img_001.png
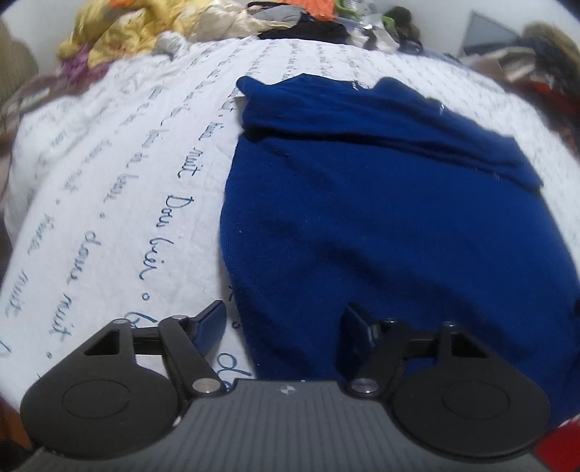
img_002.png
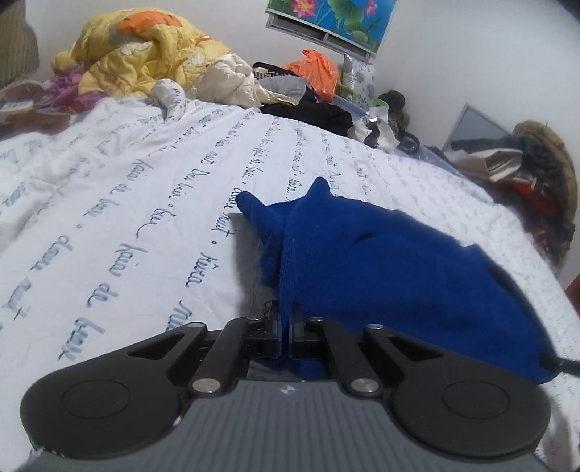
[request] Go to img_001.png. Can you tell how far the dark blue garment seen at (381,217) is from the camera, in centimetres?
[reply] ~20.0 cm
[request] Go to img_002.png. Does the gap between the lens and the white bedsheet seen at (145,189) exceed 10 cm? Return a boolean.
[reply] true
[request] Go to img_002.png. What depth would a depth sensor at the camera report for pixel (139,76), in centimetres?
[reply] ~53.4 cm
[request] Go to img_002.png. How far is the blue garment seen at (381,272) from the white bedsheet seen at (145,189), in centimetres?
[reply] ~26.7 cm
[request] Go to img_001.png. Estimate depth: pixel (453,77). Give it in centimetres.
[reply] ~57.8 cm
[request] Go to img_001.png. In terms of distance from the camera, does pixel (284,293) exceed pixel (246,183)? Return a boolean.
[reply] false
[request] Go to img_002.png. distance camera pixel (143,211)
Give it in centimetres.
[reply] ~24.4 cm
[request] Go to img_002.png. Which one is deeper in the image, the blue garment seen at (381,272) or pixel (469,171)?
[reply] pixel (469,171)
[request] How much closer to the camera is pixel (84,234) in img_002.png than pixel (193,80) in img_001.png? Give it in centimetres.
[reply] 17.4 cm
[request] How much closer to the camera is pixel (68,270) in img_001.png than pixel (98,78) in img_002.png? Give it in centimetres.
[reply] 32.1 cm
